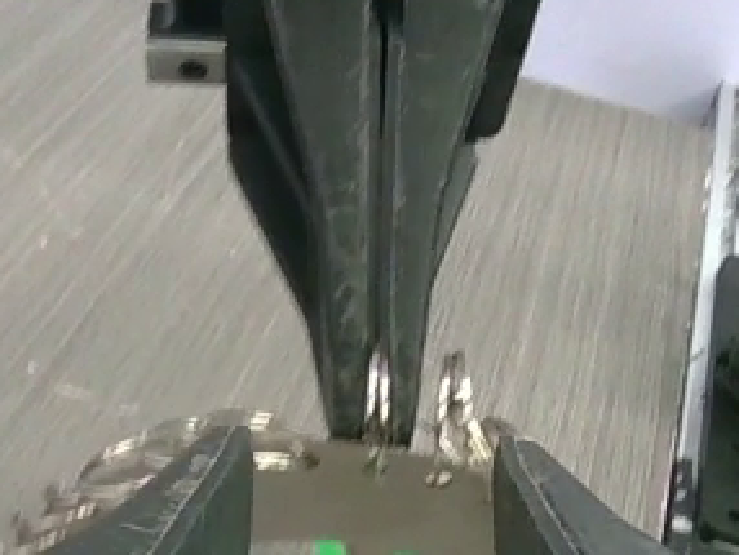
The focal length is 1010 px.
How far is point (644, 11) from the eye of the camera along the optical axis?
72.6cm

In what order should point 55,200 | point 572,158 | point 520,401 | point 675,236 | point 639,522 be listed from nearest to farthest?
point 639,522 → point 520,401 → point 55,200 → point 675,236 → point 572,158

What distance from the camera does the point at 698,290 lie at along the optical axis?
56.2cm

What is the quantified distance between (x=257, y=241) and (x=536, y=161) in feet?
0.640

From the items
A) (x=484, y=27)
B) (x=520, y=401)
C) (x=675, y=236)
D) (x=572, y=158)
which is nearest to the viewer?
(x=484, y=27)

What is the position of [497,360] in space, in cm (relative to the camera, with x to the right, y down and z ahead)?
(6.4, 4.1, 50.3)

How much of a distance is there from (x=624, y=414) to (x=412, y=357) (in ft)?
1.121

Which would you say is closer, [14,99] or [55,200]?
[55,200]

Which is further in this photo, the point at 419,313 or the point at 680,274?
the point at 680,274

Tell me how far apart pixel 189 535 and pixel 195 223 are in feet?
1.519

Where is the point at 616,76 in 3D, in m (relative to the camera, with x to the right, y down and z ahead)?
(0.184, -0.149, 0.761)

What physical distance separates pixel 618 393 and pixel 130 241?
263 mm

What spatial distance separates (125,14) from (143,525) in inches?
25.84

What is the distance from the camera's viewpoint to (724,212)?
0.623 metres

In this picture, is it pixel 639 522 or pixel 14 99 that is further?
pixel 14 99

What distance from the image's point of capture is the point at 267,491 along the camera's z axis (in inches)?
6.57

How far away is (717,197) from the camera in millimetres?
634

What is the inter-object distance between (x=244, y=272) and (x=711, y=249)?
10.80 inches

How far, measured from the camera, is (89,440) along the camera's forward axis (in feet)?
1.428

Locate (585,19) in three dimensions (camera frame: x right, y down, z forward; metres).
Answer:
(0.156, -0.186, 0.740)

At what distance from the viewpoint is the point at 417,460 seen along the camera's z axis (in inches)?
6.52

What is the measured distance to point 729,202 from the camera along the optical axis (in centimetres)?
63.5

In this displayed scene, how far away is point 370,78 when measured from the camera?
0.163 meters
